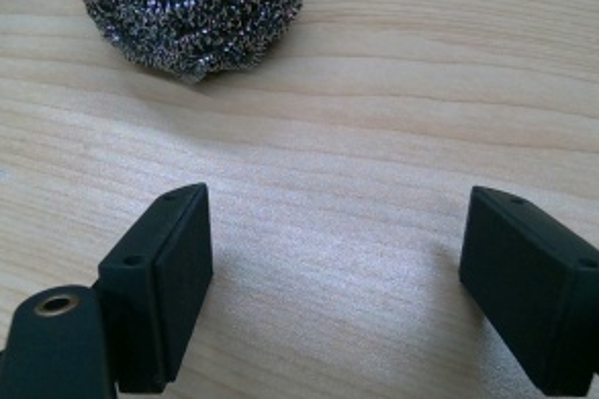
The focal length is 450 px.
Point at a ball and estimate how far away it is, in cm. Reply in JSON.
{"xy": [185, 9], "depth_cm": 11.2}
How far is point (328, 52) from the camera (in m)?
0.145
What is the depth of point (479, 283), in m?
0.090
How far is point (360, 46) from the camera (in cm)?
14.6
